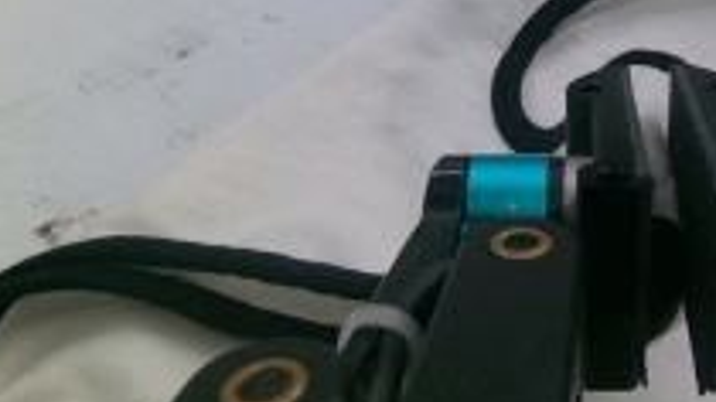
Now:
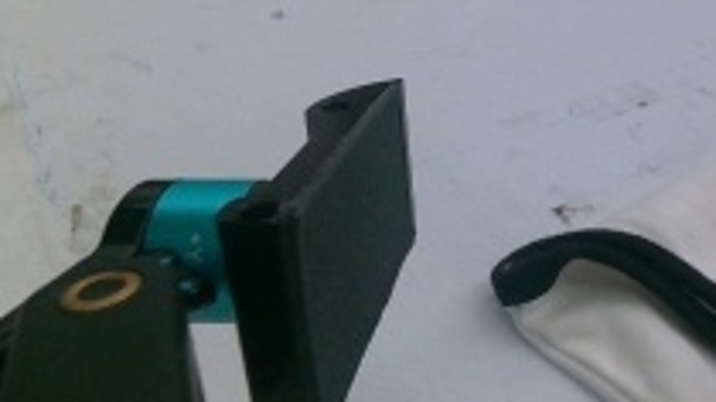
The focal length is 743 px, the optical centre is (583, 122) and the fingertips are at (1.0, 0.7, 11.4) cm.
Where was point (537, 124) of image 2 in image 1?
[25, 116]
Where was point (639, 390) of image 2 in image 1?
out of view
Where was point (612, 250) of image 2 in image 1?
[71, 277]
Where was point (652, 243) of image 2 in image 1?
[139, 239]
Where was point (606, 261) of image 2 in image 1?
[70, 286]
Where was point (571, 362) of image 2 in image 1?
out of view
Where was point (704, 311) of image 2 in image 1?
[213, 299]
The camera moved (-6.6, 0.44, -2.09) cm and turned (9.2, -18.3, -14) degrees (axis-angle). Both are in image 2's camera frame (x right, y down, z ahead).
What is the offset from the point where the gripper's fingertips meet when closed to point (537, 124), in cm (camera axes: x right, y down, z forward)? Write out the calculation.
In image 1: (25, 116)
Lens distortion: small
With the camera's turn undone = (25, 116) rotated by (-9.2, 18.3, 14) degrees = (333, 139)
Disparity in x = 333 - 537 = -204 px
Pixels from centre = 333 - 583 = -250 px
Depth = (focal length × move right - pixels from centre × move ahead) / disparity = (743 × (-6.6) - (-250) × (-2.09)) / (-204) = (-4903.8 - 522.5) / (-204) = -5426.3 / (-204) = 26.6 cm
Right of the camera = (x - centre x) × depth / focal length = (537 - 583) × 26.6 / 743 = -1.6 cm
Down from the camera = (y - centre y) × depth / focal length = (124 - 122) × 26.6 / 743 = 0.1 cm
Offset = (right, down, depth) - fingertips = (-1.6, 0.1, 26.6) - (1.0, 0.7, 11.4) = (-2.6, -0.6, 15.2) cm
If I closed now, would that point be between the fingertips? no
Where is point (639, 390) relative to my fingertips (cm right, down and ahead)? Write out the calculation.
In image 1: out of view, so can't triangulate
Estimated depth ≈ 17.0 cm
Right of the camera = (x - centre x) × depth / focal length = (639 - 583) × 17.0 / 743 = 1.3 cm
Down from the camera = (y - centre y) × depth / focal length = (390 - 122) × 17.0 / 743 = 6.1 cm
Offset = (right, down, depth) - fingertips = (1.3, 6.1, 17.0) - (1.0, 0.7, 11.4) = (0.3, 5.4, 5.6) cm
If I closed now, would that point be between the fingertips? no
